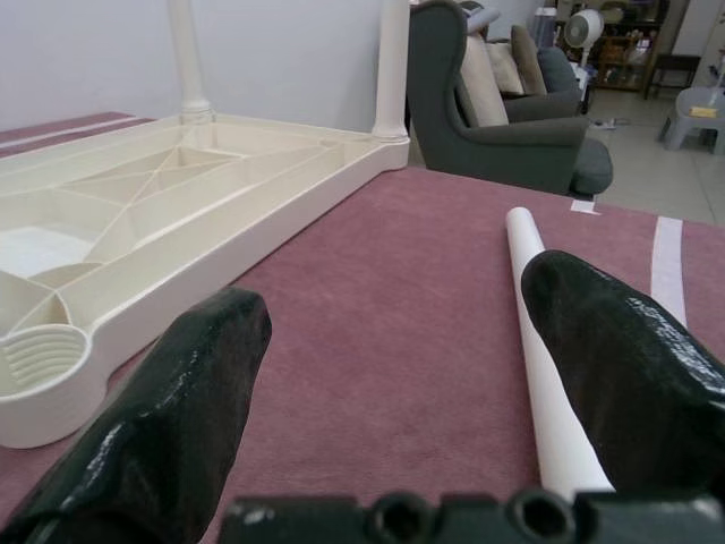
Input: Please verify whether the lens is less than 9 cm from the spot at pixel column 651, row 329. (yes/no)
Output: yes
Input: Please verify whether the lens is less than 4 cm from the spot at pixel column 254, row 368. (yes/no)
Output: no
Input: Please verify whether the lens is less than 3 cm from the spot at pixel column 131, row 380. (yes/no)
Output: no
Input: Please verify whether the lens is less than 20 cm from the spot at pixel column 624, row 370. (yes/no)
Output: yes
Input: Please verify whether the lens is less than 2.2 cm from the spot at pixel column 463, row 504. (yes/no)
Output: no
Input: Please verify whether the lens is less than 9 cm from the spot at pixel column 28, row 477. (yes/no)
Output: no
